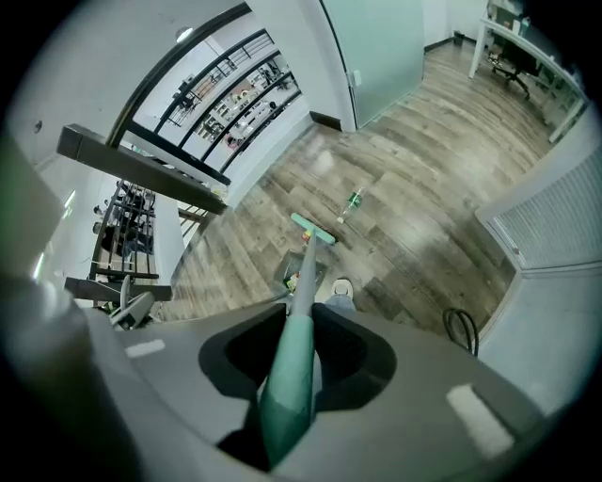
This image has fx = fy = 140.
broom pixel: 303,274
